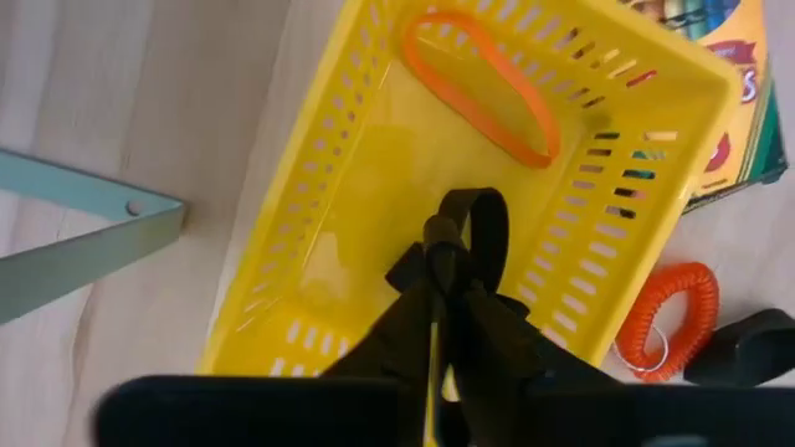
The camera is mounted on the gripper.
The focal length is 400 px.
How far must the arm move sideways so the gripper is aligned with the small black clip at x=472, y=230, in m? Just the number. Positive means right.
0.016
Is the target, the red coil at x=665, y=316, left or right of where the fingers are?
right
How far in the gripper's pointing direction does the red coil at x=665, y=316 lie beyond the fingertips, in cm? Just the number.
6.0
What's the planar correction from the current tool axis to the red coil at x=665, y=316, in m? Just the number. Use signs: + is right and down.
(0.109, 0.044)
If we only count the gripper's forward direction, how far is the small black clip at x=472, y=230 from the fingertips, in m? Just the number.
0.044
